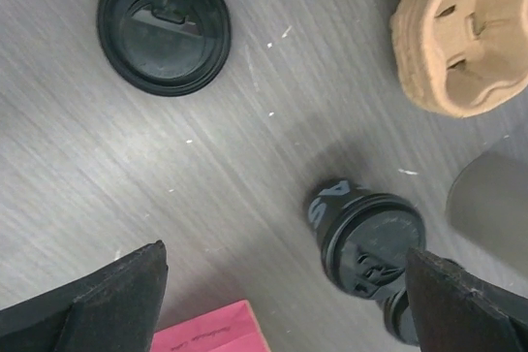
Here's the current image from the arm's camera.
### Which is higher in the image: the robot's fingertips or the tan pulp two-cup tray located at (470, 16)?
The tan pulp two-cup tray located at (470, 16).

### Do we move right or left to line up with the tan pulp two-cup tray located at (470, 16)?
Right.

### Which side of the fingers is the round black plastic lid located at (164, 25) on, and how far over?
Left by 9.0 centimetres.

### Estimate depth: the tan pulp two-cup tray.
33.9 centimetres.

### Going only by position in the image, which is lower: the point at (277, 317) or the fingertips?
The point at (277, 317).

